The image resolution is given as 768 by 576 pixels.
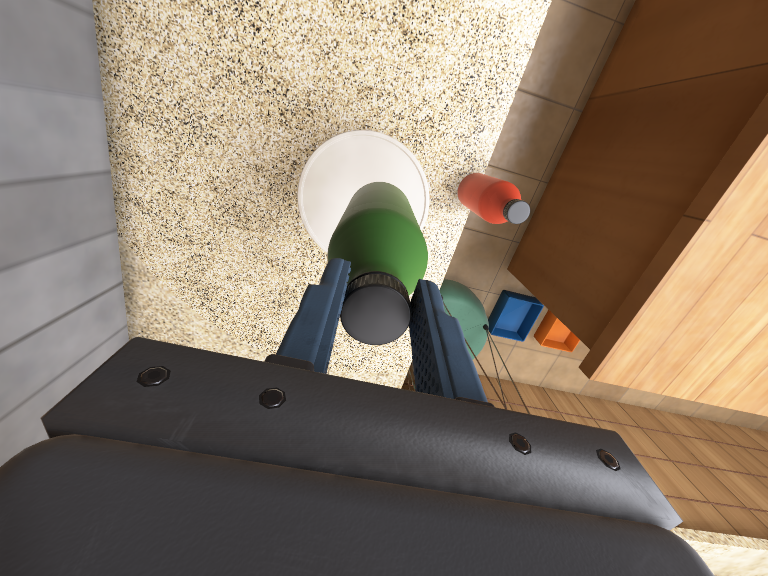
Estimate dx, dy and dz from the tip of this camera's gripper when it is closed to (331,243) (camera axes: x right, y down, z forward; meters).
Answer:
(-0.032, -0.028, 0.045)

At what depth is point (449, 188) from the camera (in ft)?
2.07

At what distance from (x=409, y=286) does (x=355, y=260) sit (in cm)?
3.7

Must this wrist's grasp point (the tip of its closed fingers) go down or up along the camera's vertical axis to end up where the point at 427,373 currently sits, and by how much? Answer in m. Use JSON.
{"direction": "down", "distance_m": 0.029}

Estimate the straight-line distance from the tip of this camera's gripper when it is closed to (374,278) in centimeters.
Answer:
1.2

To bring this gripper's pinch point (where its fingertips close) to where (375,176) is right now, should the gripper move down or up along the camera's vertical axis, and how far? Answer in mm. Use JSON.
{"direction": "up", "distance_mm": 150}

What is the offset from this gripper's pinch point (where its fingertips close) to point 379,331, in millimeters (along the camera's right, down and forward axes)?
(0, 22, -7)

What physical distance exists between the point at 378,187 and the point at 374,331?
17.7 centimetres

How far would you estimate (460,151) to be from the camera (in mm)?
601

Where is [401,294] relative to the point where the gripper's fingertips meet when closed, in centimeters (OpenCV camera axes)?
(1.0, 0.4, -1.5)

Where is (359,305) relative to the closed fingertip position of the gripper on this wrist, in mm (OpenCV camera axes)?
(-9, 9, -13)

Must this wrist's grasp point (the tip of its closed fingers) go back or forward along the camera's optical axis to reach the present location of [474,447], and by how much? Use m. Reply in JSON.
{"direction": "back", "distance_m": 0.094}

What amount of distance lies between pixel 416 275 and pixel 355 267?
0.04 meters

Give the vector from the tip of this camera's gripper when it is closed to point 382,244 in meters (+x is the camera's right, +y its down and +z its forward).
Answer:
(0.001, -0.024, 0.021)

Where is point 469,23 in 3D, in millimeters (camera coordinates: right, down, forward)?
(145, -449, 514)

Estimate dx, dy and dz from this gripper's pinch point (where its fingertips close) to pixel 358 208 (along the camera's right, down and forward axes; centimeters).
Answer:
(-1.6, -5.4, 5.5)

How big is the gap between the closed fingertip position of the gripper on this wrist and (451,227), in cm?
55.3

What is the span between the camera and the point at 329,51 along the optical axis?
0.53m

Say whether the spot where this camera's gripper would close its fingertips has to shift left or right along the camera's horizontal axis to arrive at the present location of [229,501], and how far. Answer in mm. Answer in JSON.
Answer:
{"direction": "left", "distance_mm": 19}

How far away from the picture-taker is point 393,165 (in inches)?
15.97
